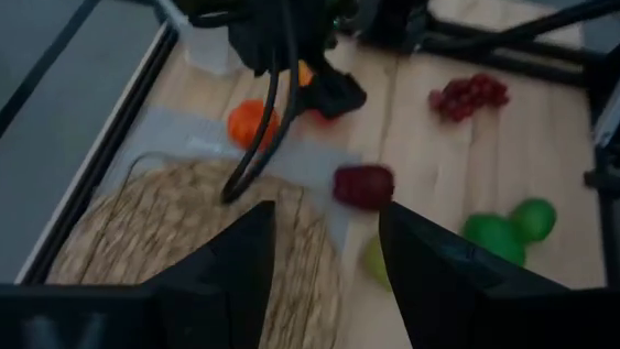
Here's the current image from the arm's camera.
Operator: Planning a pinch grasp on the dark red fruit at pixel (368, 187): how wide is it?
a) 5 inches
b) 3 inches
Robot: b) 3 inches
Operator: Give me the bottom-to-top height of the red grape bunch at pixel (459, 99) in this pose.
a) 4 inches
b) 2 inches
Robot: b) 2 inches
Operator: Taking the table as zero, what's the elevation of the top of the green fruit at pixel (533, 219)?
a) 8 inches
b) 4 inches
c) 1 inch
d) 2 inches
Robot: d) 2 inches
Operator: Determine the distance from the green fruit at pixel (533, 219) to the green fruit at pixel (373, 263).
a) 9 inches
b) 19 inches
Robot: a) 9 inches
